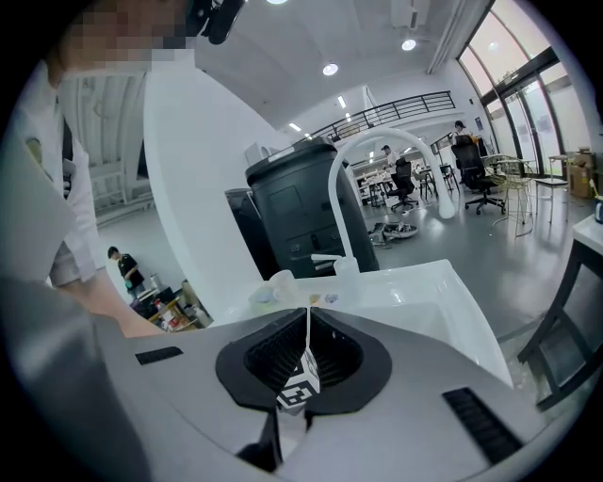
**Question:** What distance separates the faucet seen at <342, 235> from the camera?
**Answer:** 28.3 cm

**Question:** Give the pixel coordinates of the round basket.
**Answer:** This image doesn't seem to have a round basket in it.

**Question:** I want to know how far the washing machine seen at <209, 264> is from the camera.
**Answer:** I don't see the washing machine anywhere in the frame.

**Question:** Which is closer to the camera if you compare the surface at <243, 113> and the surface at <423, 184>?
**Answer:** the surface at <243, 113>

